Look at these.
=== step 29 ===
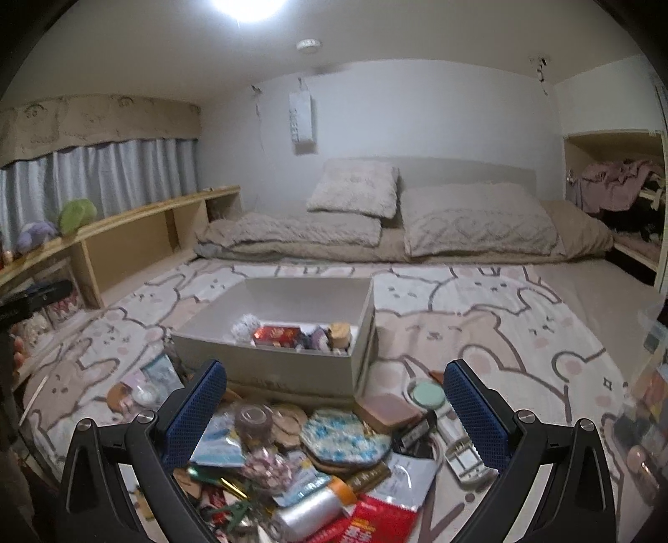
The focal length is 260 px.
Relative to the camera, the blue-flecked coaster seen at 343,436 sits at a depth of 267 millimeters.
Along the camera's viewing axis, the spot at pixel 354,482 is 221 millimeters out.
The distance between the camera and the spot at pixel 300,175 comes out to 1320 millimeters.
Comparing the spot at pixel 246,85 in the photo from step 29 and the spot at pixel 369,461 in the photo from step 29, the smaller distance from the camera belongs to the spot at pixel 369,461 in the photo from step 29.
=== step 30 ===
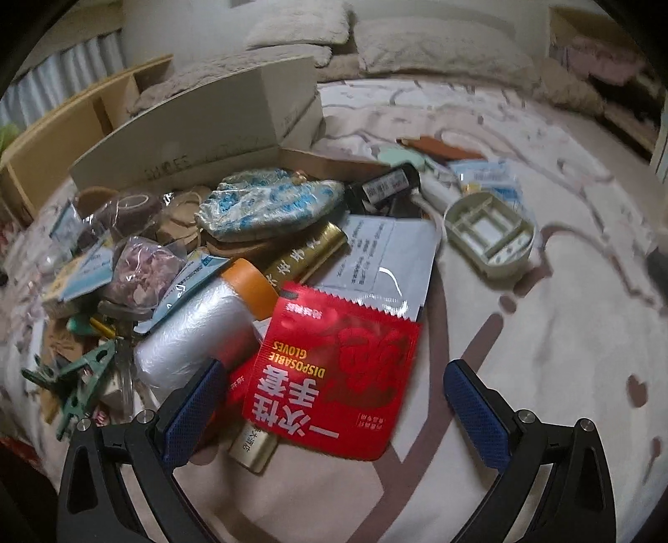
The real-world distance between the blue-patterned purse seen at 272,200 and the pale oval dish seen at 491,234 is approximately 144 millimeters.
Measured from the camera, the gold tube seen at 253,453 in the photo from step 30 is 94 millimeters away.
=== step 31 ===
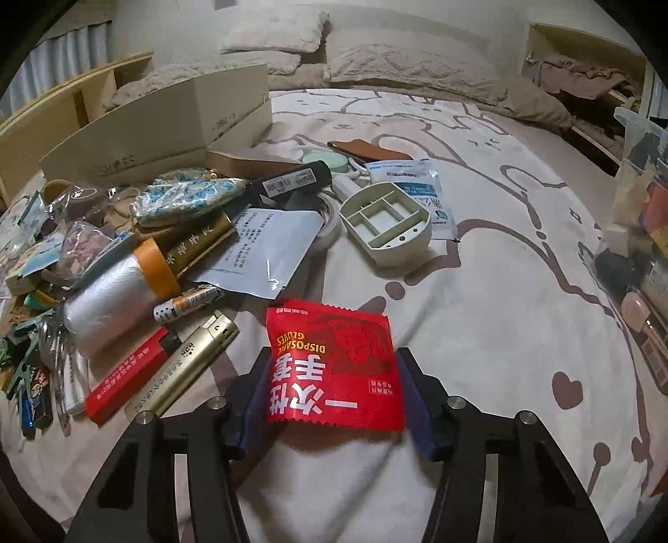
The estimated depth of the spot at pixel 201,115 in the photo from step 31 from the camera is 164 millimeters.
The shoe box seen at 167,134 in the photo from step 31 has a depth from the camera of 168 millimeters.
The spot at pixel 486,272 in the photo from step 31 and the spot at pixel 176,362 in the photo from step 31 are 204 millimeters apart.
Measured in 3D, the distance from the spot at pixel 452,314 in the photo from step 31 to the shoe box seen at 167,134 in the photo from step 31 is 274 millimeters.
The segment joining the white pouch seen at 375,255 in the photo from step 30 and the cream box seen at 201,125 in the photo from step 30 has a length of 180 millimeters.
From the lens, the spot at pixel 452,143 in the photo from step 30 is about 281 millimeters away.
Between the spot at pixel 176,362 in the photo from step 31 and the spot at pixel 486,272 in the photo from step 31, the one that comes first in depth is the spot at pixel 176,362 in the photo from step 31.
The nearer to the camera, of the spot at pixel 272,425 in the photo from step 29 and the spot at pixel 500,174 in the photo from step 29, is the spot at pixel 272,425 in the photo from step 29.
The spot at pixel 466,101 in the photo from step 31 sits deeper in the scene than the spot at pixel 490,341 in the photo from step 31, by 495 millimeters.
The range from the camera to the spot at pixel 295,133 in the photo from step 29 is 1129 millimeters.
